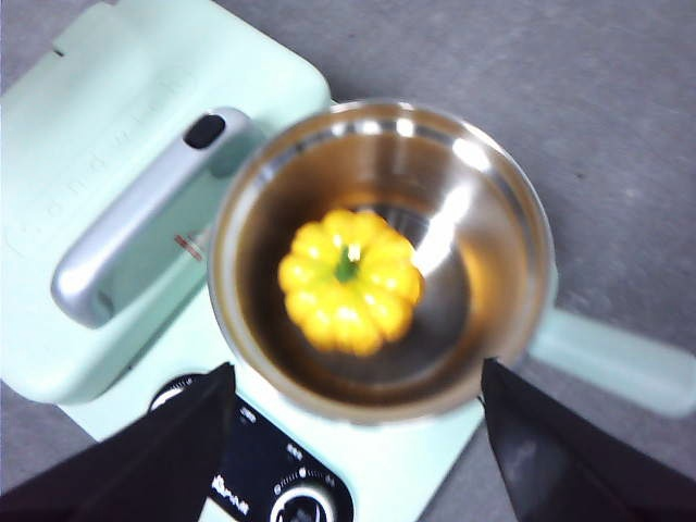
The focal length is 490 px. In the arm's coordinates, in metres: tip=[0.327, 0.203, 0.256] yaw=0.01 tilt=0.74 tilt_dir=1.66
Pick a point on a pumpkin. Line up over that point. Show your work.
Pumpkin: at (348, 278)
Where the gripper would land: (372, 405)
Error right in the picture ≈ -0.013 m
Error up in the picture ≈ 0.064 m
Picture right, in the arm's axes = (cos(yaw), sin(yaw)) = (cos(0.01), sin(0.01)) = (1.000, 0.010)
Picture up, in the arm's axes = (-sin(yaw), cos(yaw)) = (-0.010, 1.000)
Move = error right · picture right + error up · picture up = -0.013 · (1.000, 0.010) + 0.064 · (-0.010, 1.000) = (-0.014, 0.064) m
Goal = tip + move = (0.327, 0.203) + (-0.014, 0.064) = (0.313, 0.267) m
Length of the move = √((-0.014)² + 0.064²) = 0.066 m
Lined up before the move (within 0.02 m)? 0.066 ≥ 0.02, so no
